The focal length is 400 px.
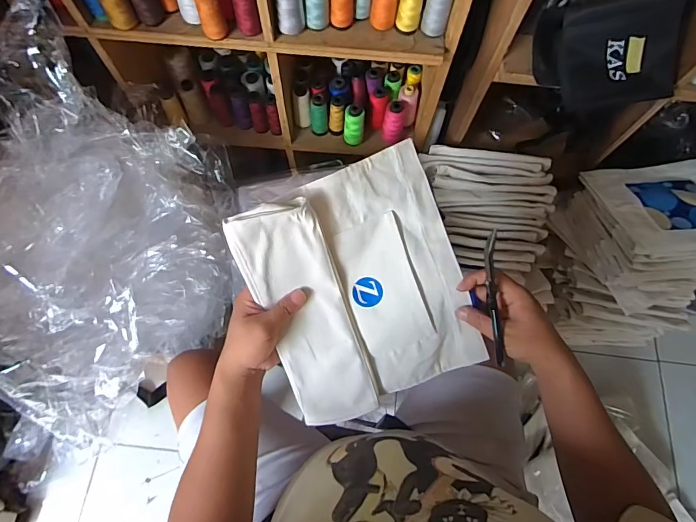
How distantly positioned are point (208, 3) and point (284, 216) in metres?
0.51

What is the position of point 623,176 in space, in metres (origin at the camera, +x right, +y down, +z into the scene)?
(0.628, -0.191, 0.913)

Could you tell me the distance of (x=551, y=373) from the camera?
444 millimetres

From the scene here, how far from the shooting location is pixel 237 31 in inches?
29.52

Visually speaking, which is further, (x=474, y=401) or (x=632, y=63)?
(x=632, y=63)

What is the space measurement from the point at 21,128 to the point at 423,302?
734 millimetres

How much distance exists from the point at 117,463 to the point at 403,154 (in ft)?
3.76

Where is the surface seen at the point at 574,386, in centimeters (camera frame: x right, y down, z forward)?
(24.5, 13.6, 43.3)

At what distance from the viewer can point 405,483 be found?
1.237 ft

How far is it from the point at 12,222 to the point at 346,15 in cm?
70.2

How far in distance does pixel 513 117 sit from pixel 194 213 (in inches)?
33.21

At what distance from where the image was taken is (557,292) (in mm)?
1065

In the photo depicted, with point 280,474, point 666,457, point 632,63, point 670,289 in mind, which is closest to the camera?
point 280,474

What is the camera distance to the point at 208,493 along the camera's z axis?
16.89 inches

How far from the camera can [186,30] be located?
0.76 m

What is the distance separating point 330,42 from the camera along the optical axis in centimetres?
74.5

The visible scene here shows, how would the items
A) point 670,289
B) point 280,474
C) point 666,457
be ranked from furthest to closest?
point 666,457, point 670,289, point 280,474

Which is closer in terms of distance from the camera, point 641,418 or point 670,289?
point 670,289

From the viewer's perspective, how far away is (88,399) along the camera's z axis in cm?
72.2

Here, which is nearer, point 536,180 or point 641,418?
point 536,180

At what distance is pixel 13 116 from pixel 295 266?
60.4cm

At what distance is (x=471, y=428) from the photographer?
1.910 feet

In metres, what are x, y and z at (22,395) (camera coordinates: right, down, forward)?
(-0.528, 0.218, 0.650)
